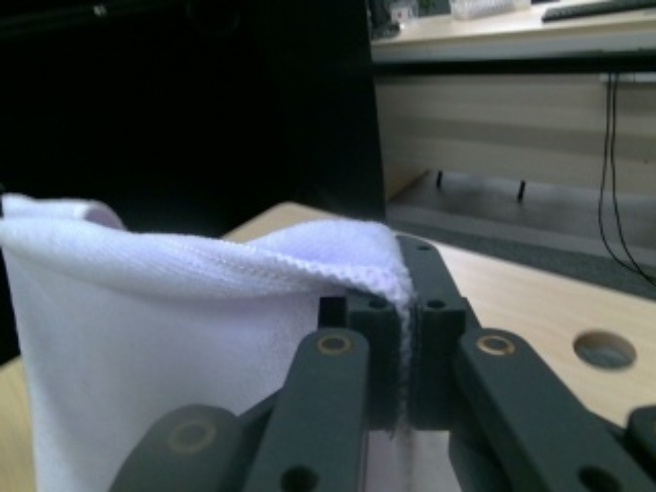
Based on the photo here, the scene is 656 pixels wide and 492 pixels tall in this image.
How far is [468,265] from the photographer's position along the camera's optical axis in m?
0.532

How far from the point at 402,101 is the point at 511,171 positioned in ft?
1.646

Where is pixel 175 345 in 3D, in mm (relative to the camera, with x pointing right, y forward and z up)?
(-48, 141, -31)

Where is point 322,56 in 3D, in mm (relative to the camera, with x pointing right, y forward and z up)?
(-14, 1385, 590)

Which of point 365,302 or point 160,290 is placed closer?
point 365,302

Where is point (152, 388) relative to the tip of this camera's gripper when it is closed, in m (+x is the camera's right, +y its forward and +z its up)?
(-0.075, 0.045, -0.043)

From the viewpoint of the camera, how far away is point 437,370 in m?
0.080

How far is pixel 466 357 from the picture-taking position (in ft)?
0.221

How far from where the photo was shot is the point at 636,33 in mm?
1099

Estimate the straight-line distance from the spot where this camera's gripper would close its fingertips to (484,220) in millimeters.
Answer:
1873

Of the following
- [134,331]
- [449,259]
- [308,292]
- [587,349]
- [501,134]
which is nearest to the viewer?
[308,292]

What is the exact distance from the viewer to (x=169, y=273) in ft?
0.403

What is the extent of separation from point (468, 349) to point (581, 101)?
1.515m

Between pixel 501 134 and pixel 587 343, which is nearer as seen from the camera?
pixel 587 343

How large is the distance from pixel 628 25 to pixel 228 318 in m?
1.400

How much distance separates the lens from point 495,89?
57.78 inches

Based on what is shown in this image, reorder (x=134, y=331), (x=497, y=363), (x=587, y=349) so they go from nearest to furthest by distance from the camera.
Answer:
1. (x=497, y=363)
2. (x=134, y=331)
3. (x=587, y=349)

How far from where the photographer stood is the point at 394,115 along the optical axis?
1.798m

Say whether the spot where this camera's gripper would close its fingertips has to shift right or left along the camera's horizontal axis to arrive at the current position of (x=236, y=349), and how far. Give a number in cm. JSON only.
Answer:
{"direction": "left", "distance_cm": 3.9}

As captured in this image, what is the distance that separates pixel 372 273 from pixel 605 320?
416 mm

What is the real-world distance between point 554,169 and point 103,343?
61.80 inches

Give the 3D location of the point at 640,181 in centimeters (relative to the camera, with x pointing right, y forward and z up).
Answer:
(94.9, 130.1, 19.6)

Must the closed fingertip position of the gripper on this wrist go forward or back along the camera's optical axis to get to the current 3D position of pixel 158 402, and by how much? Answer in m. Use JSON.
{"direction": "forward", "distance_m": 0.046}

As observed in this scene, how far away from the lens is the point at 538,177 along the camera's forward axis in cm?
151.3

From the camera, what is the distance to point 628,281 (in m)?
1.361

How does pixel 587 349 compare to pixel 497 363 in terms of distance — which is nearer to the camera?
pixel 497 363

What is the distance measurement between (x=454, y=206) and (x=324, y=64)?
0.941 metres
